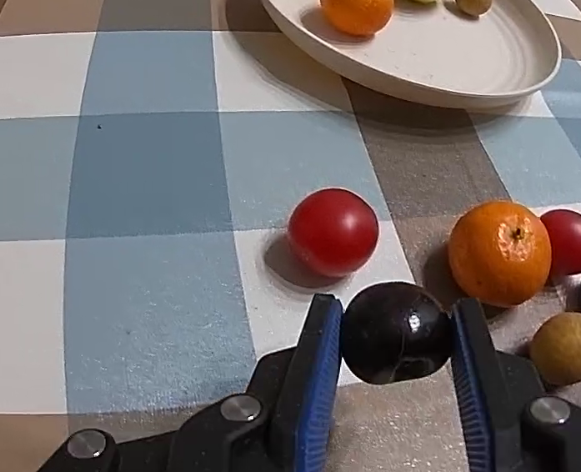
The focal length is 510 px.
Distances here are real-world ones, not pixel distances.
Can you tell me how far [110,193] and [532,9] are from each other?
0.300 meters

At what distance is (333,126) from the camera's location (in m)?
0.245

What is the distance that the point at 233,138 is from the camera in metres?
0.230

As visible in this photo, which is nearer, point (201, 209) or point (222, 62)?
point (201, 209)

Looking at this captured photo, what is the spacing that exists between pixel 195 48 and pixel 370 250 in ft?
0.506

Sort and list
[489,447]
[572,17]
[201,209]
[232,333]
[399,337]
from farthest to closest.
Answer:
[572,17]
[201,209]
[232,333]
[399,337]
[489,447]

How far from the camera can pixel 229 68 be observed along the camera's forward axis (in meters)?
0.257

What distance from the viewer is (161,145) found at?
222 millimetres

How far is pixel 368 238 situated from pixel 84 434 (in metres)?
0.128

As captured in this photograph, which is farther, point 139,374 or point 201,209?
point 201,209

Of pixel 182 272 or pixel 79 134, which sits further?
pixel 79 134

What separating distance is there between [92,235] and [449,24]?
0.856 feet

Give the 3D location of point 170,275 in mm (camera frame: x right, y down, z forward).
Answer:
(-45, 15, 189)

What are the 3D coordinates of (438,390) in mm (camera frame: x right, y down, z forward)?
(52, 58, 177)

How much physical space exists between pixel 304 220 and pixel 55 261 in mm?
98

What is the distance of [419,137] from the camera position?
9.80 inches

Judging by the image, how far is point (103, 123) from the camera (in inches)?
8.82

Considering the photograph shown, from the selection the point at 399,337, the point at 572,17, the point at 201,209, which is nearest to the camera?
the point at 399,337

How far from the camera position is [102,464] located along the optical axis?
7.2 cm

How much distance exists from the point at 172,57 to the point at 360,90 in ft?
0.336

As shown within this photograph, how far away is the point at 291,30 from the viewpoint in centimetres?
24.6

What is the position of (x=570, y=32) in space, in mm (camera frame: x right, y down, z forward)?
(228, -168, 354)

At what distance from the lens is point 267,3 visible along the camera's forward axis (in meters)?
0.252
